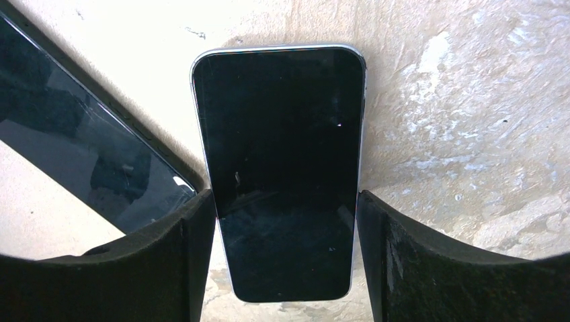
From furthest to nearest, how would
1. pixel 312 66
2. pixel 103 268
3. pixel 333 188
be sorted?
1. pixel 333 188
2. pixel 312 66
3. pixel 103 268

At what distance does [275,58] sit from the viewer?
111 mm

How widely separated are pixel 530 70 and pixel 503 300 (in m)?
0.106

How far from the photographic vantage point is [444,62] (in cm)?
11.7

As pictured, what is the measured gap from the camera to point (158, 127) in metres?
0.152

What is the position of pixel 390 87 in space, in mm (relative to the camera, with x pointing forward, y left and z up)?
(126, -43, 34)

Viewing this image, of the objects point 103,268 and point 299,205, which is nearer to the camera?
point 103,268

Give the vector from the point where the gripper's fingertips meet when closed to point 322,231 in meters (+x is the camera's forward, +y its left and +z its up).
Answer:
(0.000, -0.018, -0.018)

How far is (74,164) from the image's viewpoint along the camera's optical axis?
6.41 inches

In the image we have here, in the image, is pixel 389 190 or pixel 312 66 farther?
pixel 389 190

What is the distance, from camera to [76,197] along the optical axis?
0.177 m

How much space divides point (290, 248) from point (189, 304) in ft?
0.203

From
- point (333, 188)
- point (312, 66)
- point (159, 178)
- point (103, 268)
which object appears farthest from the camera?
point (159, 178)

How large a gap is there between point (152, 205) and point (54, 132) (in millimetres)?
63

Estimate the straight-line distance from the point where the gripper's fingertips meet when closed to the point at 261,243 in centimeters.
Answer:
2.9

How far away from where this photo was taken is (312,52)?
11.0 centimetres

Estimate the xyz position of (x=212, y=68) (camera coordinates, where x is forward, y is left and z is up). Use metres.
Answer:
(0.113, 0.030, 0.038)

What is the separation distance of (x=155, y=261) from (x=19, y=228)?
218mm

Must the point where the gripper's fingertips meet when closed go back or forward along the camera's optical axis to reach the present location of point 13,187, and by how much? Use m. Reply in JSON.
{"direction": "forward", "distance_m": 0.043}

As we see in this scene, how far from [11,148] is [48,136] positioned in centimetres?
4.3

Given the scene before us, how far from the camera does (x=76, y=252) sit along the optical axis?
0.736ft

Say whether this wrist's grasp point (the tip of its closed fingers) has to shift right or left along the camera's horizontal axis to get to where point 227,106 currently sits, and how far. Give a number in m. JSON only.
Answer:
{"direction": "left", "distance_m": 0.024}

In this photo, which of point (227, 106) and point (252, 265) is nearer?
point (227, 106)

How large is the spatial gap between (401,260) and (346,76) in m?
0.070

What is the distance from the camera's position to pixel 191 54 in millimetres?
129

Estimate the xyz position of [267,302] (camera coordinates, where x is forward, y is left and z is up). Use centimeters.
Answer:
(17.5, 1.4, -8.2)

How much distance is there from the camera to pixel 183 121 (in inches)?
5.84
